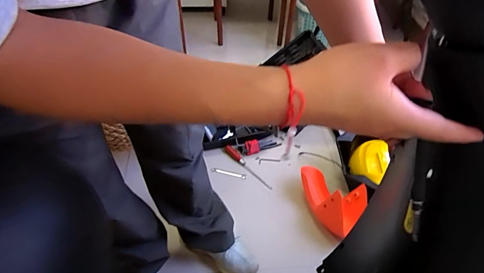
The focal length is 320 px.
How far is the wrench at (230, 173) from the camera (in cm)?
122.9
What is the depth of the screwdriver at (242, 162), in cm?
123.8
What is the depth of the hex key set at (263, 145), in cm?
129.4
